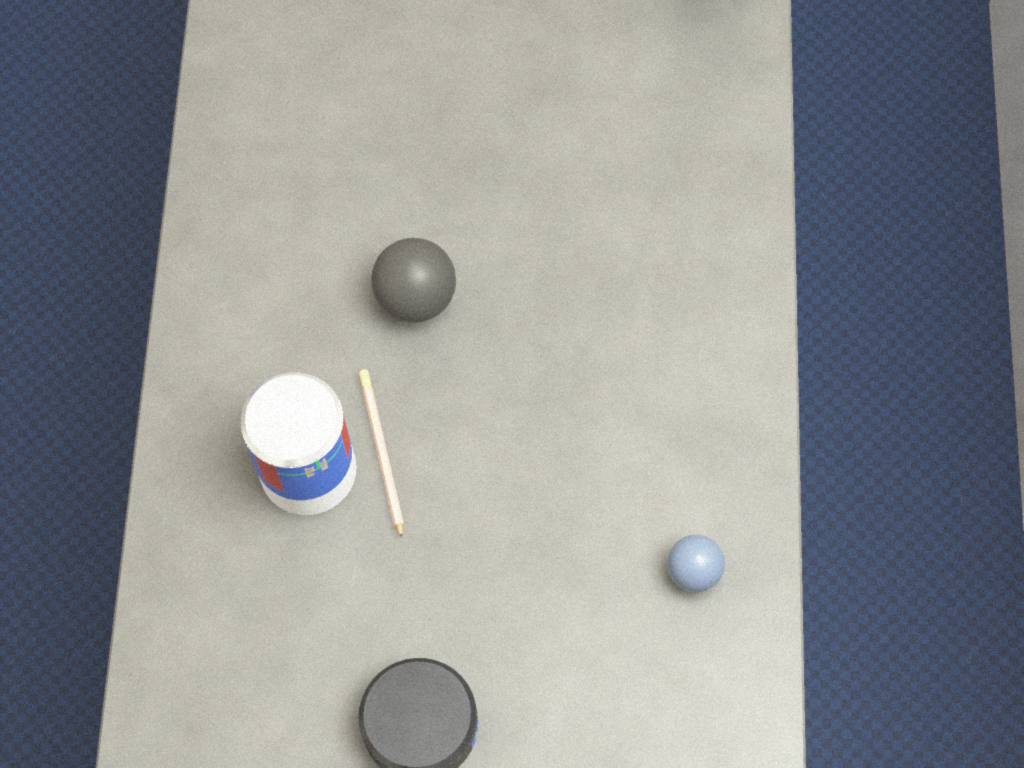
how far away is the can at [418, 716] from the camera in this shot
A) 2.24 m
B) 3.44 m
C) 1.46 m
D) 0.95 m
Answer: C) 1.46 m
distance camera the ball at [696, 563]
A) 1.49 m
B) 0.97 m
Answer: A) 1.49 m
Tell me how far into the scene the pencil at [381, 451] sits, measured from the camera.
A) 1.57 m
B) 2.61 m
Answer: A) 1.57 m
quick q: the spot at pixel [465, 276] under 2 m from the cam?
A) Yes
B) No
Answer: A) Yes
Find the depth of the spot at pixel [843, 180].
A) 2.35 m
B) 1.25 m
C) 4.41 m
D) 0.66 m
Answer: A) 2.35 m
